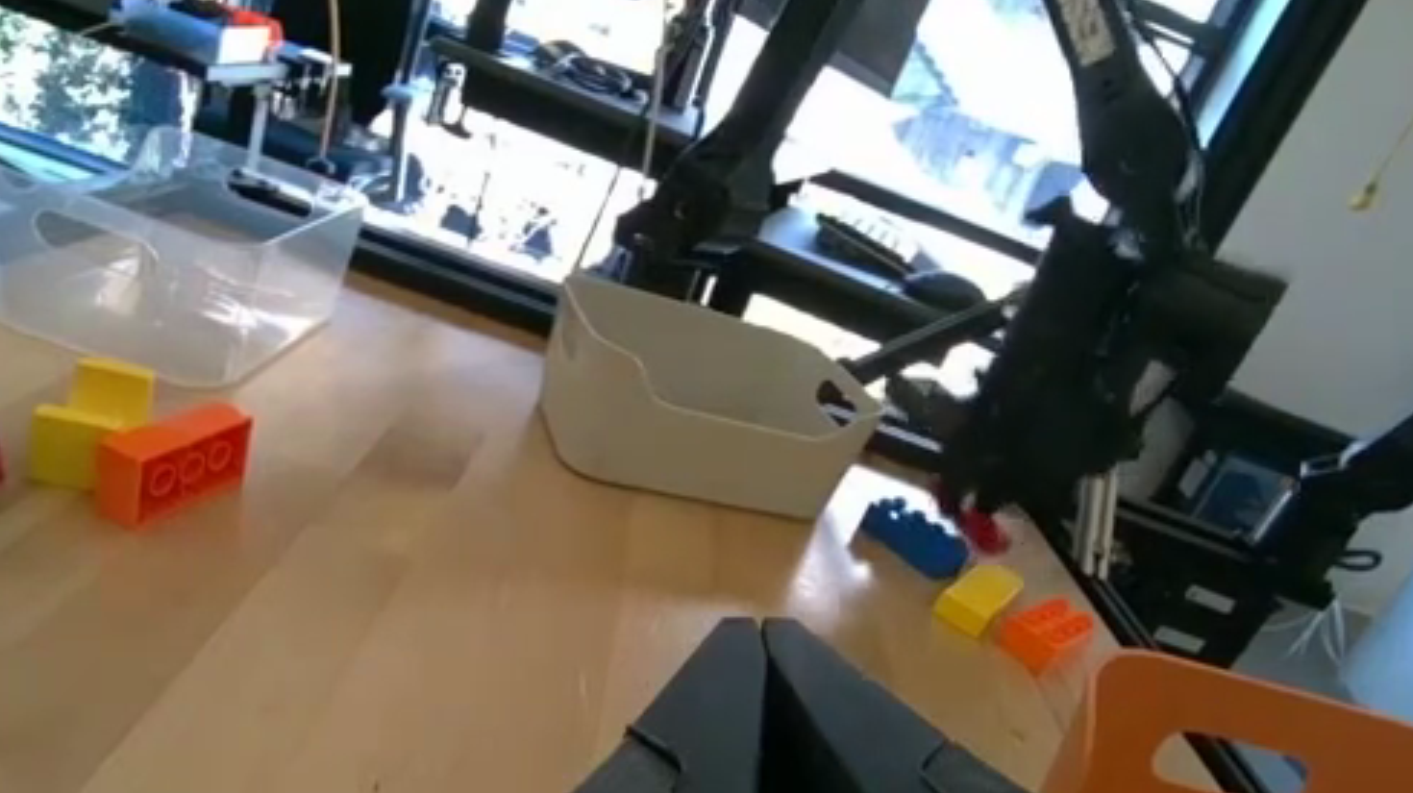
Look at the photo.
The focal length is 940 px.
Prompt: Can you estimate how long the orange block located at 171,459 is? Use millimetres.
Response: about 67 mm

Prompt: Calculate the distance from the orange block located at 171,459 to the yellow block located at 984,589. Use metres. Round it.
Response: about 0.44 m

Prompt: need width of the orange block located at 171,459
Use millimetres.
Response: about 36 mm

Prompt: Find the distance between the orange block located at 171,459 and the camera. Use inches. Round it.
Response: about 15 in

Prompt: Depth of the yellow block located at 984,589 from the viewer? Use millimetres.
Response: about 564 mm

